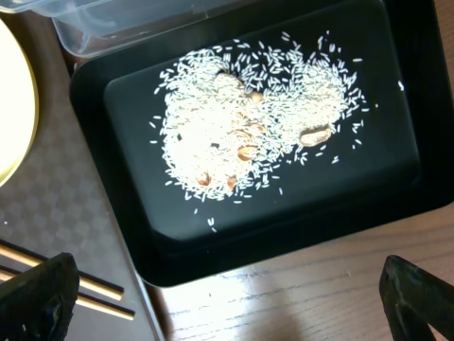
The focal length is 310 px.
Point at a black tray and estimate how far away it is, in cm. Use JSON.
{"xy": [396, 178], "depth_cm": 27.3}
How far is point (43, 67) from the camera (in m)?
0.260
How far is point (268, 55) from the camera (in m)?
0.257
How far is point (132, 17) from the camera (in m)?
0.249
